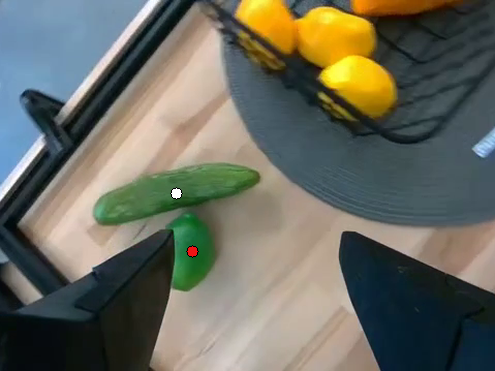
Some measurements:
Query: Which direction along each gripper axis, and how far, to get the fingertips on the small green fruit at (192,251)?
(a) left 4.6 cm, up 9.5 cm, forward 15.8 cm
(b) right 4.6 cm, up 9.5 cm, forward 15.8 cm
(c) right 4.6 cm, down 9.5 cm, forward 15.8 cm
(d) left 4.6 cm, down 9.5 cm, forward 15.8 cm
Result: d
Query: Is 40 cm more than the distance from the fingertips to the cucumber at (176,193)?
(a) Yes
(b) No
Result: a
